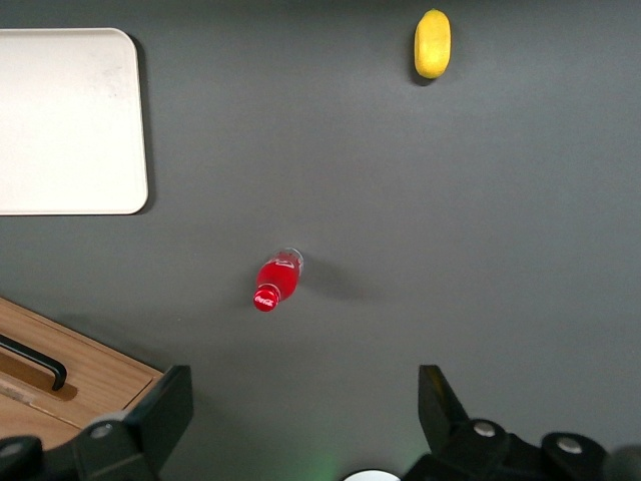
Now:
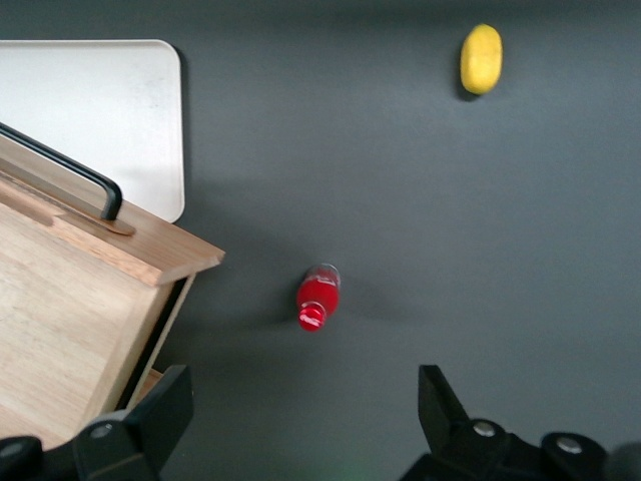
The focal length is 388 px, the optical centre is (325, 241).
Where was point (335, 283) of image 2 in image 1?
[294, 265]
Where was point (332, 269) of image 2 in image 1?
[293, 252]
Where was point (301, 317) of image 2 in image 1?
[256, 298]
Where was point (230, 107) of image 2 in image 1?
[189, 95]
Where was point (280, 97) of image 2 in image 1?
[238, 85]
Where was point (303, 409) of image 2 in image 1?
[272, 388]
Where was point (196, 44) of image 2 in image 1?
[152, 32]
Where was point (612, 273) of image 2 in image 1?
[563, 249]
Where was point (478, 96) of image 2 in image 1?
[431, 81]
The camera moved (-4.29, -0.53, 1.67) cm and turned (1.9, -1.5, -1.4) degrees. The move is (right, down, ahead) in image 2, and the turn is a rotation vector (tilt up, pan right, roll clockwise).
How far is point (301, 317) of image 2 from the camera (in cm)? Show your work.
In image 1: (256, 298)
Lens distortion: small
Without the rotation = (256, 298) rotated by (-1.9, 1.5, 1.4) degrees = (265, 309)
Parallax in x = 265 - 301 = -36 px
Pixels from centre = 265 - 325 = -60 px
Depth = (focal length · move right - pixels from centre · move ahead) / parallax = (388 · (-4.29) - (-60) · 1.67) / (-36) = (-1664.52 - (-100.2)) / (-36) = -1564.32 / (-36) = 43.5 cm
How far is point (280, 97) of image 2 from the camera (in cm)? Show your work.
In image 1: (238, 85)
Lens distortion: small
Without the rotation = (238, 85) rotated by (-1.9, 1.5, 1.4) degrees = (253, 99)
Parallax in x = 253 - 280 = -27 px
Pixels from centre = 253 - 325 = -72 px
Depth = (focal length · move right - pixels from centre · move ahead) / parallax = (388 · (-4.29) - (-72) · 1.67) / (-27) = (-1664.52 - (-120.24)) / (-27) = -1544.28 / (-27) = 57.2 cm
